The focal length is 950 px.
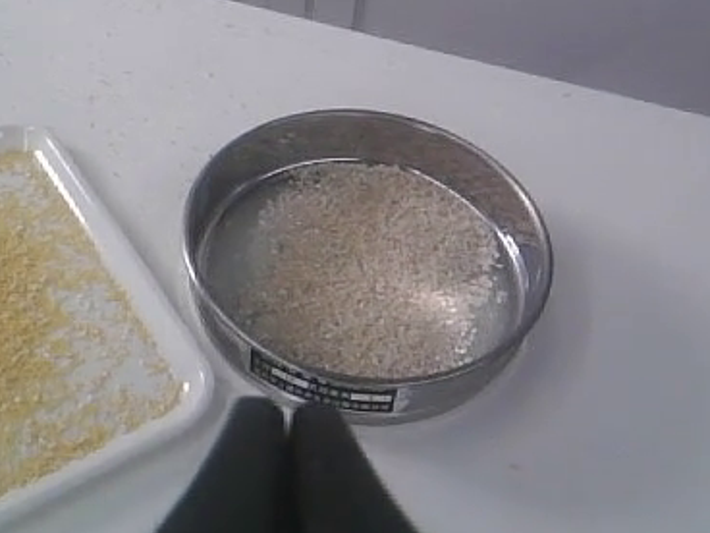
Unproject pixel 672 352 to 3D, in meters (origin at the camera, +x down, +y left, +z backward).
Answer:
(0.048, -0.178, -0.559)

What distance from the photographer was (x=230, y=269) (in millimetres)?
561

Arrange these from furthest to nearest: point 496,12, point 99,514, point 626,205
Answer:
point 496,12, point 626,205, point 99,514

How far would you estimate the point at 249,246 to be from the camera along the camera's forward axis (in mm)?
576

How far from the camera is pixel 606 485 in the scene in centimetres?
50.1

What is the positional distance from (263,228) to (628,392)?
9.04 inches

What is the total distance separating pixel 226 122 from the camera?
25.47 inches

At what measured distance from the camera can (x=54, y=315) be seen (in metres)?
0.527

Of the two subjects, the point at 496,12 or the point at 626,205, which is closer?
the point at 626,205

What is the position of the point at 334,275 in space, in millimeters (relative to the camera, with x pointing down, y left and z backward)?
(5, 12, -569)

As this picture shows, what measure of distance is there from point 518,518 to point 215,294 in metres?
0.201

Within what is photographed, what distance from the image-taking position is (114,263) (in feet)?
1.816

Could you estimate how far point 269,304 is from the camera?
0.551 m

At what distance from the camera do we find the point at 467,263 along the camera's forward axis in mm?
576

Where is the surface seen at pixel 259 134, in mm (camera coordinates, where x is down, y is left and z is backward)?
(-82, 59, -583)

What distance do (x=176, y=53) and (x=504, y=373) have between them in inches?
13.39

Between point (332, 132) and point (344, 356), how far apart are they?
0.155 m

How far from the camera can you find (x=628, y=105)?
2.291 feet

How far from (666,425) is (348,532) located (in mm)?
476

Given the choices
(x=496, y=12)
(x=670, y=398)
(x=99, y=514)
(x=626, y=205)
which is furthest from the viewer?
(x=496, y=12)

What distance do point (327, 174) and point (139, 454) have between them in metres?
0.224

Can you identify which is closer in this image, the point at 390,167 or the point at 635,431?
the point at 635,431

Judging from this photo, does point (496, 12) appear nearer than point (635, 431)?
No
